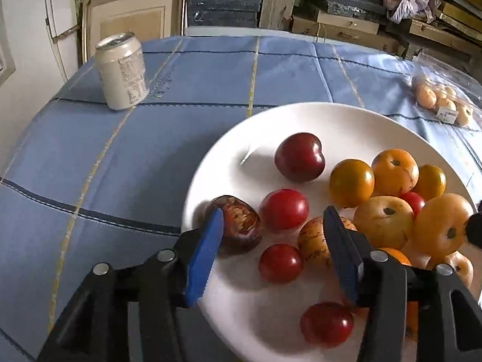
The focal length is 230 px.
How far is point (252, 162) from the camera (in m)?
0.196
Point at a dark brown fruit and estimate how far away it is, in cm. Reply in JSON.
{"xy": [241, 227], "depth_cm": 13.8}
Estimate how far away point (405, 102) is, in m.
0.343
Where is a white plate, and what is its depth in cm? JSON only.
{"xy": [234, 155], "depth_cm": 18.6}
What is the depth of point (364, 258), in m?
0.075
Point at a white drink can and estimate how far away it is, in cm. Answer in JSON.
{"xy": [121, 72], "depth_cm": 21.8}
